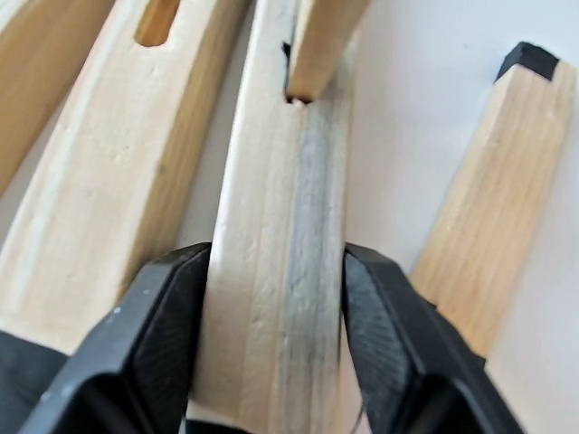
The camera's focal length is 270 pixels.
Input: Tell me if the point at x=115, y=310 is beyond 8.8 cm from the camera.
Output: No
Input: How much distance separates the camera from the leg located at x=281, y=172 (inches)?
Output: 3.3 in
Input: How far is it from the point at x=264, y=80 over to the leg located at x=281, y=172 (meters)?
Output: 0.031 m
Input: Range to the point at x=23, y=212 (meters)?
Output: 0.078 m
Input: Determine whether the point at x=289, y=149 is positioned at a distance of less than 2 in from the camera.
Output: No
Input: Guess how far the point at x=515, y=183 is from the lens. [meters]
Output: 0.096 m
